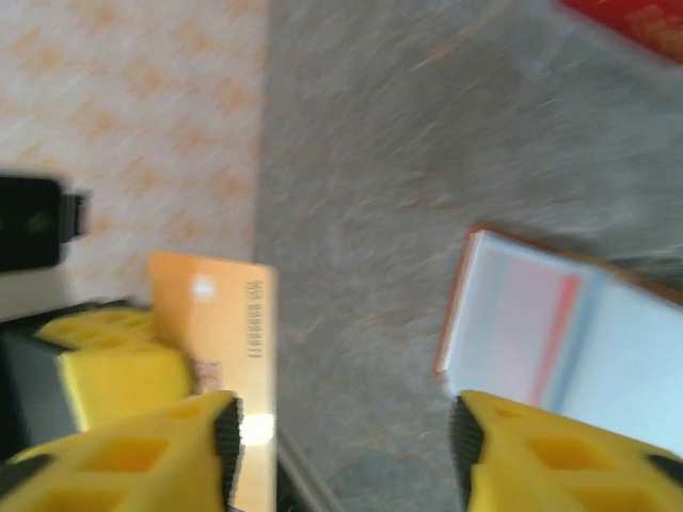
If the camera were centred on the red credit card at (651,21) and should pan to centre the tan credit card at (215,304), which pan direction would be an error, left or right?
right
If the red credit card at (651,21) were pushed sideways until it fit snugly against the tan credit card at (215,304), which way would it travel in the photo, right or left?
left
